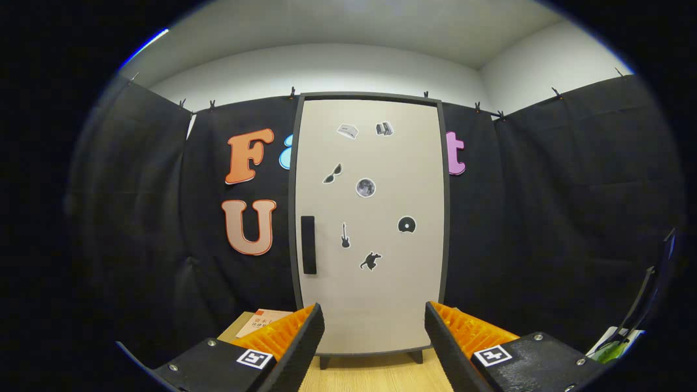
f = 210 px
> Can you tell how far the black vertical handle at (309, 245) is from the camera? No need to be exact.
17 inches
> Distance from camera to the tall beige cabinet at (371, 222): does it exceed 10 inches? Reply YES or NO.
YES
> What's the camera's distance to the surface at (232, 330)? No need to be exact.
26 inches
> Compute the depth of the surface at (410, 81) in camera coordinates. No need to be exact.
46 inches
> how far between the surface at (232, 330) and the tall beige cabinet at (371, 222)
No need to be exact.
34 inches
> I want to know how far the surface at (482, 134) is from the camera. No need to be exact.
46 inches
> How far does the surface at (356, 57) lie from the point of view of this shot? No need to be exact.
46 inches
